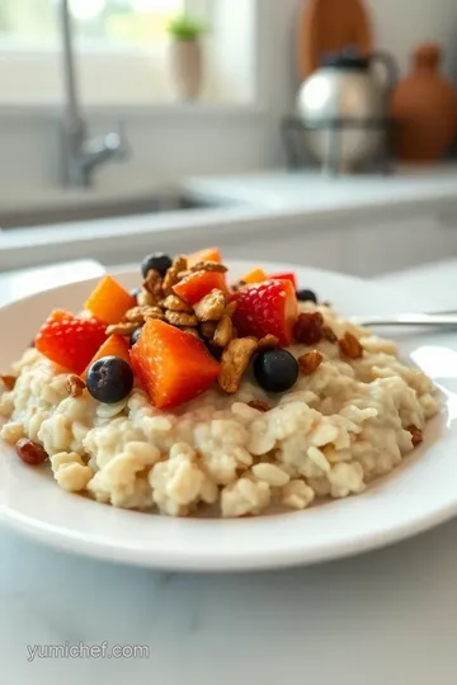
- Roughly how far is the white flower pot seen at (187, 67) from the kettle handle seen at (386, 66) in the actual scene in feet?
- Approximately 1.3 ft.
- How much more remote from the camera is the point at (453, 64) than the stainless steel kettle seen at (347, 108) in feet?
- Approximately 1.7 ft.
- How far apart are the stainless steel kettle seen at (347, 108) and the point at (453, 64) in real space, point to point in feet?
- Approximately 2.1 ft.
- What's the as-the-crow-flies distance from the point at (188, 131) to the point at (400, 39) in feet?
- Approximately 1.9 ft.
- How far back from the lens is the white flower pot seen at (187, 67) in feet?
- Approximately 7.0 ft.
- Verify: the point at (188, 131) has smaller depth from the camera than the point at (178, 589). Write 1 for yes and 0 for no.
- 0
